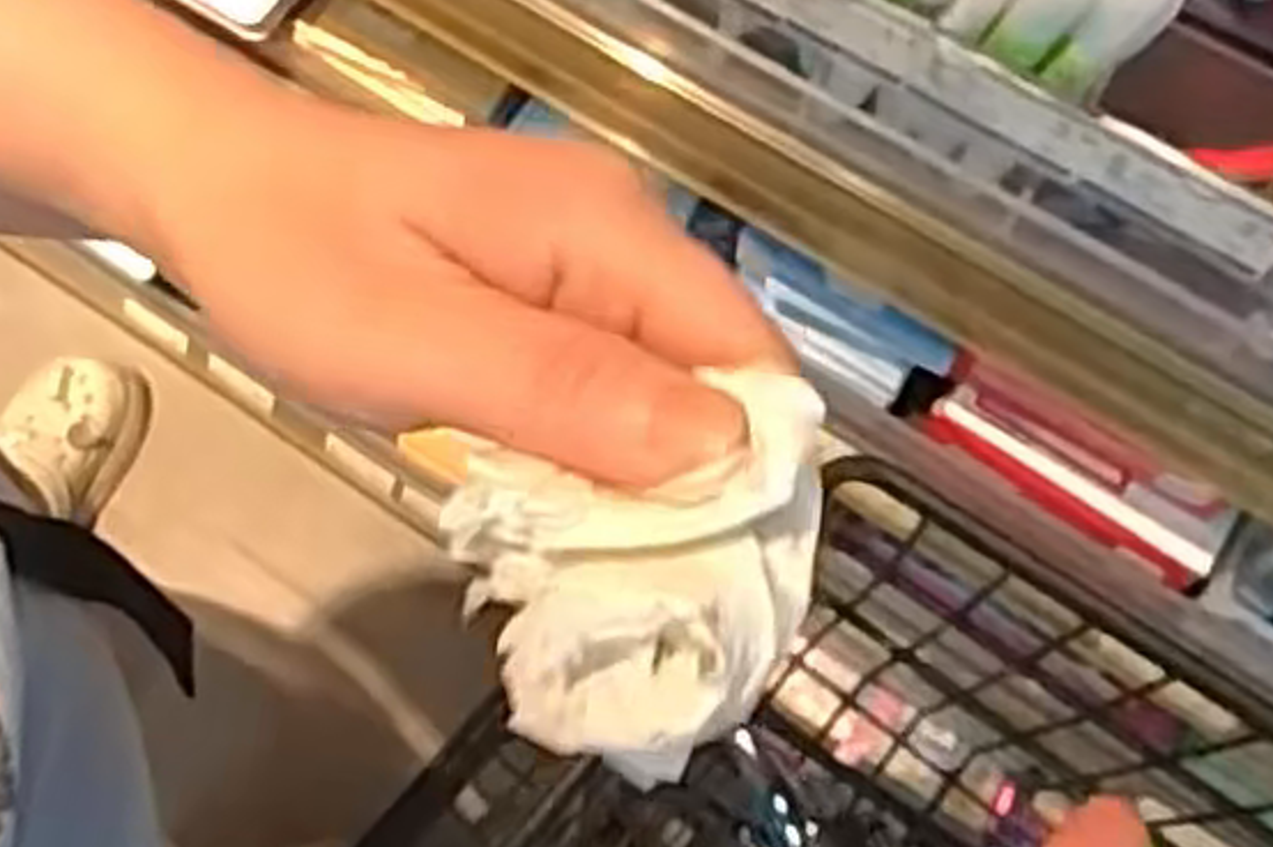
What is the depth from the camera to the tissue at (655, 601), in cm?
23.2
